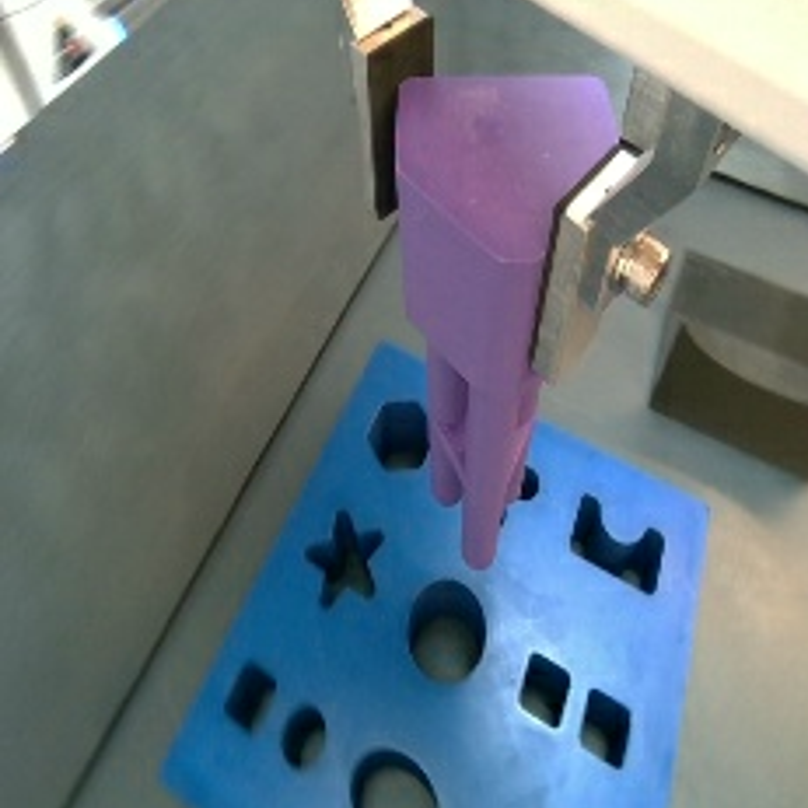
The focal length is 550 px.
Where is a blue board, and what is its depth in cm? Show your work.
Pixel: (365, 655)
Edges: (266, 562), (669, 766)
Apparent size = √((669 − 266)² + (766 − 562)²) = 452 px
True size ≈ 22.6 cm
Distance from the camera = focal length × true size ÷ apparent size = 550 × 22.6 ÷ 452 = 27.5 cm
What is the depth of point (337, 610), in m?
0.301
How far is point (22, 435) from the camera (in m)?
0.243
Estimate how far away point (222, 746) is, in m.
0.271
